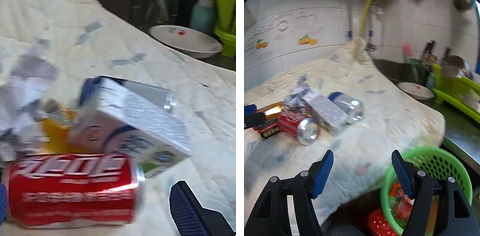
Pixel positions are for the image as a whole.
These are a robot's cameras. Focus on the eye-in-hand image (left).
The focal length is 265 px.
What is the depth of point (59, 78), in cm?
44.7
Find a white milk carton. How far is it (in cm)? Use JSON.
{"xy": [129, 126], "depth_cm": 22.4}
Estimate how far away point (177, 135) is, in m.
0.25
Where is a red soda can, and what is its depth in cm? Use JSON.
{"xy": [74, 190], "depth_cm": 19.6}
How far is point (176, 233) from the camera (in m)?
0.23
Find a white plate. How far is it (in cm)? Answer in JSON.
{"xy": [185, 38], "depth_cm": 64.7}
